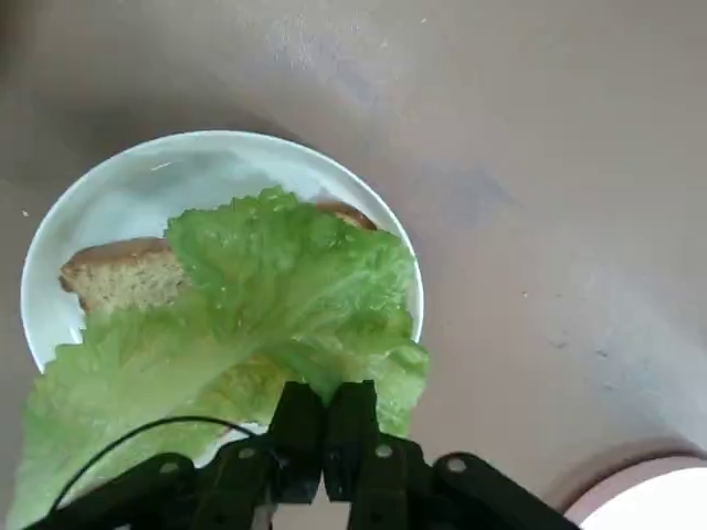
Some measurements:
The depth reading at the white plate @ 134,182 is 18.1 centimeters.
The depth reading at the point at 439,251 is 23.3 centimeters.
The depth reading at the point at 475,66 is 19.9 centimeters.
